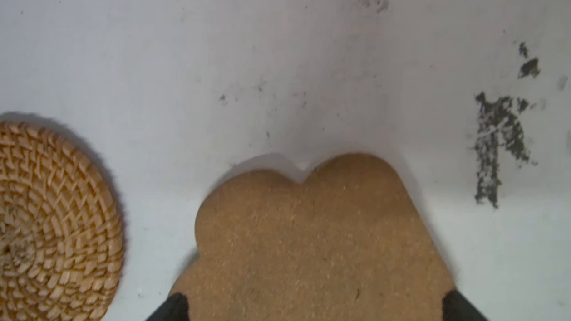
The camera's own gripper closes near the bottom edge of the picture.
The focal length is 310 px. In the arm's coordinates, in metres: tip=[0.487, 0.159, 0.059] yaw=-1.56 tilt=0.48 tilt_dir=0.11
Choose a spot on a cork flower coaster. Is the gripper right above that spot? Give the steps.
Cork flower coaster: at (307, 251)
Where the gripper would land: (320, 259)
Gap right in the picture ≈ -0.007 m
Gap up in the picture ≈ 0.003 m
Picture right, in the arm's axes = (cos(yaw), sin(yaw)) = (cos(-1.56), sin(-1.56)) = (0.011, -1.000)
Picture up, in the arm's axes = (-sin(yaw), cos(yaw)) = (1.000, 0.011)
Move = gap right × picture right + gap up × picture up = -0.007 × (0.011, -1.000) + 0.003 × (1.000, 0.011) = (0.003, 0.007) m
Goal = tip + move = (0.487, 0.159) + (0.003, 0.007) = (0.490, 0.166) m
Distance to move = √(0.003² + 0.007²) = 0.008 m
Lined up (within 0.02 m)? 0.008 < 0.02, so yes
